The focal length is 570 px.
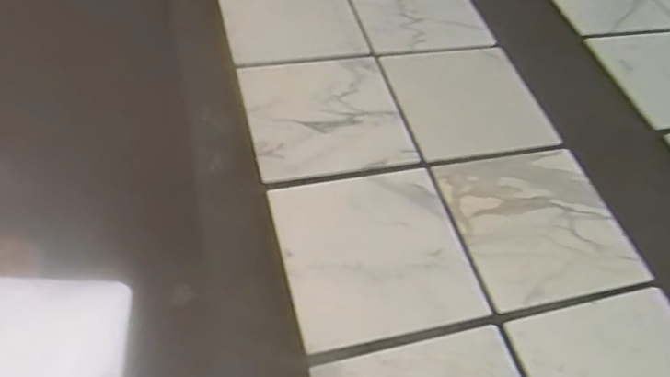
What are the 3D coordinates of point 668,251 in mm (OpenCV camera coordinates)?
(621, 117, 1065)

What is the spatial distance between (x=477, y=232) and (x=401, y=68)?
0.403m

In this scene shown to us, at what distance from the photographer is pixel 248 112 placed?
106.9 centimetres

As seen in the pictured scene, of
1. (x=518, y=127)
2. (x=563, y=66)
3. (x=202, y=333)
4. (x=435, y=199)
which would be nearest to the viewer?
(x=202, y=333)

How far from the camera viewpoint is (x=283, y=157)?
3.318ft

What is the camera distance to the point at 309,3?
4.165 feet

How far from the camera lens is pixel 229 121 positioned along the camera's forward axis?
3.543 feet

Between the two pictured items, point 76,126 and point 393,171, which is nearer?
point 393,171

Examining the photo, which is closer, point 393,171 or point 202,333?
point 202,333

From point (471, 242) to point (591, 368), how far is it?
25.4 centimetres

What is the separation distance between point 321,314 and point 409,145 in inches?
14.31

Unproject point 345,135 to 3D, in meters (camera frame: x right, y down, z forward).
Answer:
(0.019, -0.097, 1.051)

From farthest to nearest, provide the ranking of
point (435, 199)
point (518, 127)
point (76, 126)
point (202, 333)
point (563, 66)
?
point (76, 126) → point (563, 66) → point (518, 127) → point (435, 199) → point (202, 333)

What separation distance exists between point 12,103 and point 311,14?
1.169 meters

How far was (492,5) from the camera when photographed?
138.8 cm

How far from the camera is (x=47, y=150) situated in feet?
6.090

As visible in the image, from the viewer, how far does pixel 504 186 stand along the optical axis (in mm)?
1025

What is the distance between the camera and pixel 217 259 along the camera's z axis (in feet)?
2.976

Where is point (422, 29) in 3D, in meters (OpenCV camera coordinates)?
(0.190, -0.343, 1.235)

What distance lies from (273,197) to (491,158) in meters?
0.408

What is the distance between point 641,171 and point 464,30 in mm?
461

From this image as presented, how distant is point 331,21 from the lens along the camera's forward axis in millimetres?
1237

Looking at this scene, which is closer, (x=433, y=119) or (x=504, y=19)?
(x=433, y=119)
